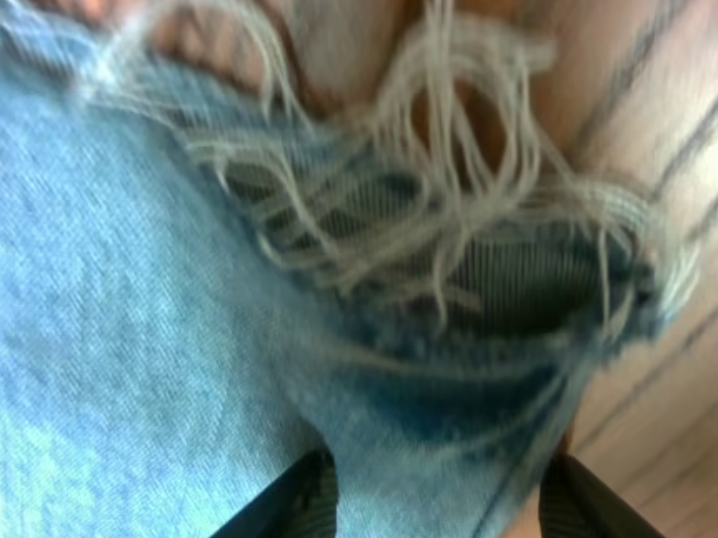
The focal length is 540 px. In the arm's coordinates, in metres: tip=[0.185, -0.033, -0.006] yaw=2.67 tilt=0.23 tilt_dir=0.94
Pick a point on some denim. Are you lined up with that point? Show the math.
Denim: at (139, 367)
Where the gripper would land: (435, 474)
Gap right in the image ≈ -0.048 m
Gap up in the image ≈ 0.022 m
Image right, in the arm's axes = (cos(yaw), sin(yaw)) = (cos(2.67), sin(2.67)) = (-0.891, 0.454)
Image up, in the arm's axes = (-sin(yaw), cos(yaw)) = (-0.454, -0.891)
Move = gap right · image right + gap up · image up = -0.048 · (-0.891, 0.454) + 0.022 · (-0.454, -0.891) = (0.033, -0.041) m
Target = tip + move = (0.185, -0.033) + (0.033, -0.041) = (0.218, -0.074) m
Length of the move = √(0.033² + (-0.041)²) = 0.053 m
Lined up (within 0.02 m)? 0.053 ≥ 0.02, so no
